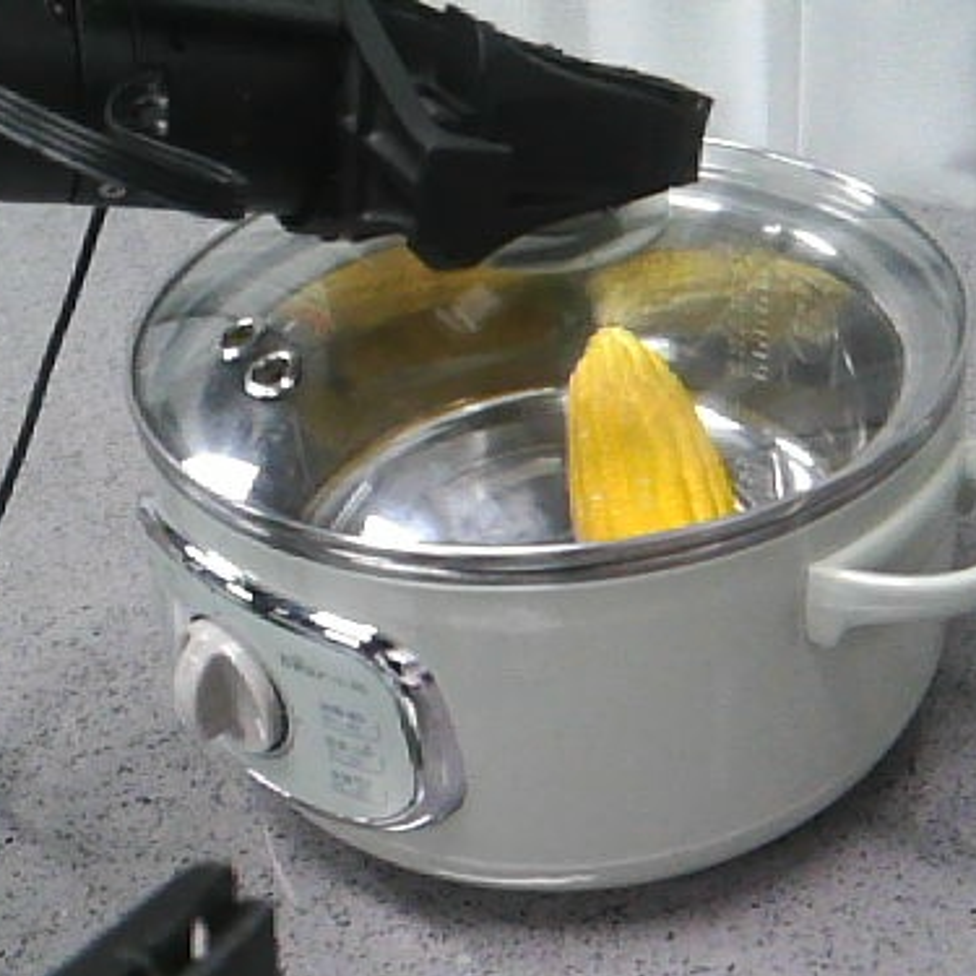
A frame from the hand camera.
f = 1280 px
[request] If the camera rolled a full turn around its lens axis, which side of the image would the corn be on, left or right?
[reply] right
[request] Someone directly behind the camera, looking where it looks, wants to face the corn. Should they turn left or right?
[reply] right
